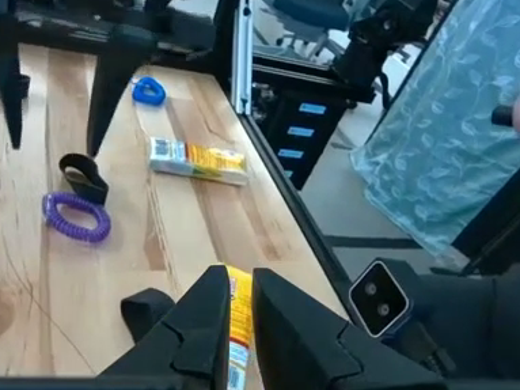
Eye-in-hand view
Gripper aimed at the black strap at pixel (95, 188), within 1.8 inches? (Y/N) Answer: N
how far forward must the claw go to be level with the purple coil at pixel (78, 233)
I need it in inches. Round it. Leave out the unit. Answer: 8
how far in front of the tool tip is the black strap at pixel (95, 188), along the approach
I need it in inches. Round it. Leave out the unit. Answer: 9
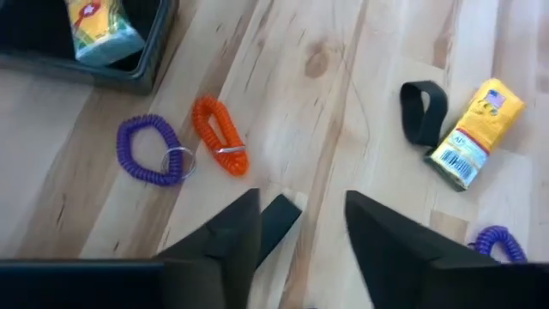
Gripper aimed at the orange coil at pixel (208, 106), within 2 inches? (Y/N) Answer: N
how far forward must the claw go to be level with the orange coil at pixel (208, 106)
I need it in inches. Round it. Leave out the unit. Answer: 4
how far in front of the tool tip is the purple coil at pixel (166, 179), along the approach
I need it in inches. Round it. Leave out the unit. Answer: 3
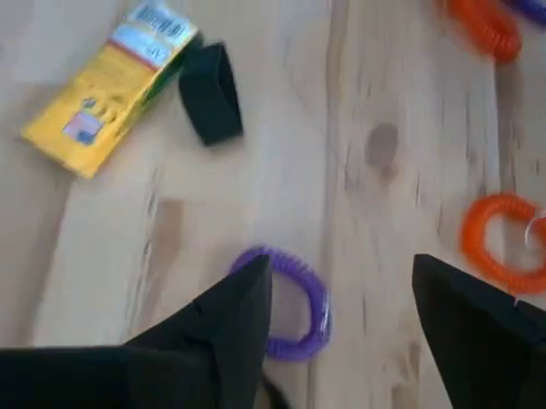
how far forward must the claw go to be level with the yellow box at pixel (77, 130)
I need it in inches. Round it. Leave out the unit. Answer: 3
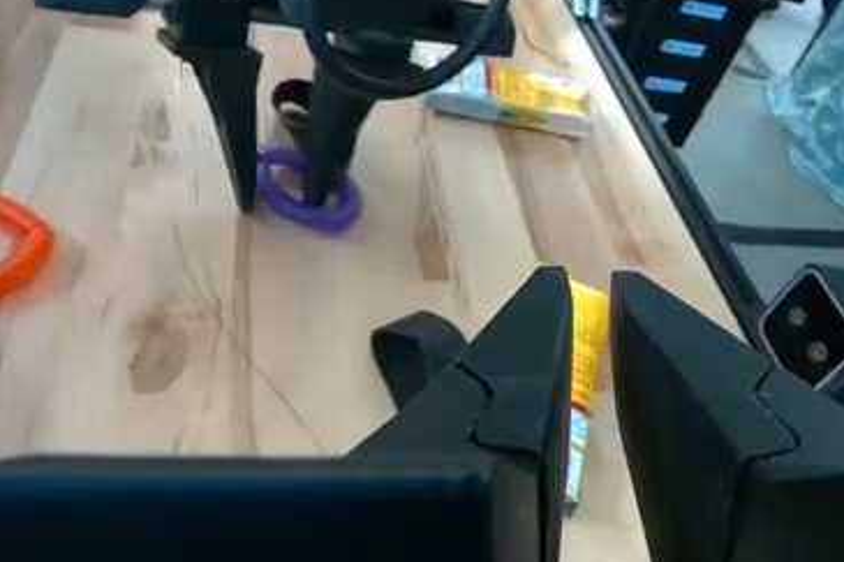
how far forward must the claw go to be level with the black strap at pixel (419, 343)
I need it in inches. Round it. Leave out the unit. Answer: 5
